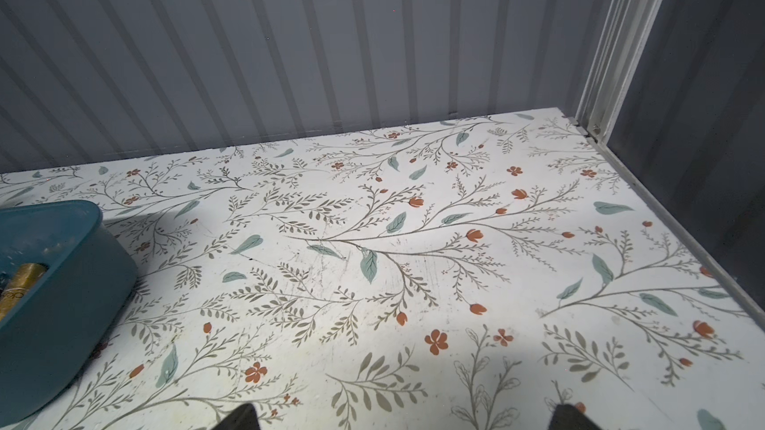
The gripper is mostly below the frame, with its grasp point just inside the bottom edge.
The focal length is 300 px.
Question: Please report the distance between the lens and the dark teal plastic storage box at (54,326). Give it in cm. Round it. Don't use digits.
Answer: Twenty centimetres

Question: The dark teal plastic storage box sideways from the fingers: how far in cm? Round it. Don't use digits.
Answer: Twenty-four centimetres to the left

